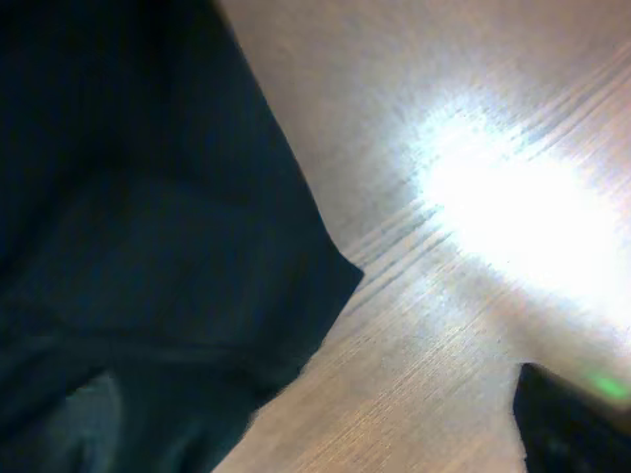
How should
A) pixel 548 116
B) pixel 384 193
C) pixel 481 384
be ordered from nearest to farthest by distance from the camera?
1. pixel 384 193
2. pixel 548 116
3. pixel 481 384

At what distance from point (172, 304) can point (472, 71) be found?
0.687 feet

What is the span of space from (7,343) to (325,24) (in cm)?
20.1

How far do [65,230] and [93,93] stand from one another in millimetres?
56

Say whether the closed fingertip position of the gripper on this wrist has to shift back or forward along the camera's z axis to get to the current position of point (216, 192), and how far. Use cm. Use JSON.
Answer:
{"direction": "forward", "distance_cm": 10.1}

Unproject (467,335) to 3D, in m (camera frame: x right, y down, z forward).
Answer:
(0.106, 0.069, 0.295)

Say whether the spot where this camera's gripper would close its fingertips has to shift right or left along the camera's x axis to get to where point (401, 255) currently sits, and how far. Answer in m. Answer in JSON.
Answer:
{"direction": "right", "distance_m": 0.052}

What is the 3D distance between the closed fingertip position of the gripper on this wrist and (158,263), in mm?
121

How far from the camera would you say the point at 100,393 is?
0.284 feet

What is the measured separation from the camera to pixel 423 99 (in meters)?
0.238

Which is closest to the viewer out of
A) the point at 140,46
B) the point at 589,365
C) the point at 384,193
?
the point at 140,46

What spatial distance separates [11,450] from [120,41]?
0.155 meters

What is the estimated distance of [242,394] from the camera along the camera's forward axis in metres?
0.231

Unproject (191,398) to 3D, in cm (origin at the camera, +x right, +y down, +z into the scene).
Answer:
(-6.3, 8.3, 21.7)

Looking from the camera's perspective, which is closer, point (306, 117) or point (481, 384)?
point (306, 117)

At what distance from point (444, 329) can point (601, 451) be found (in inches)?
8.86

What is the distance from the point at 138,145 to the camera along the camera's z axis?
178mm

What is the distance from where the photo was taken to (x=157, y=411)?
0.694 feet

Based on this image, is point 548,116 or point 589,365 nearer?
point 548,116

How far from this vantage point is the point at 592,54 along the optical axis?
28.6 centimetres

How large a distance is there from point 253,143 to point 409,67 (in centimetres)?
9.9

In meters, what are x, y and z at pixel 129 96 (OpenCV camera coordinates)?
(-0.076, -0.057, 0.173)

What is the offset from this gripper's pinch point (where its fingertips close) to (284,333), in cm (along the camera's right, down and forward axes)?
(-1.7, 1.8, 13.7)

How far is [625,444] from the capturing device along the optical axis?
6.1 cm

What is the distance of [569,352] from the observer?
1.155 feet

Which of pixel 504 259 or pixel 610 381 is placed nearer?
pixel 504 259

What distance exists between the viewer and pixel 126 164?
0.177m
